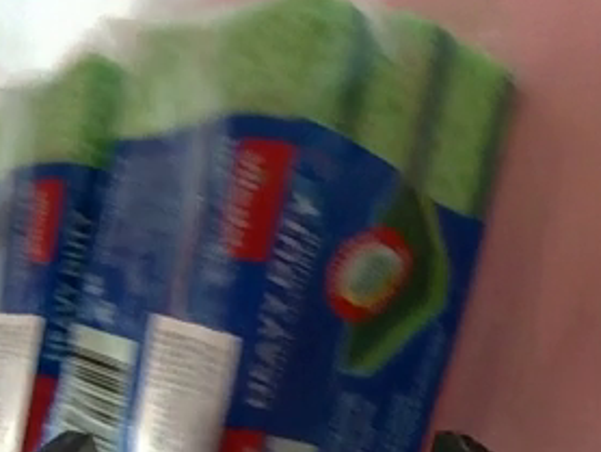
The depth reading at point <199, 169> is 0.172 m.
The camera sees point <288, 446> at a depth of 0.160 m.
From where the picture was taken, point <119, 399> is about 0.175 m away.
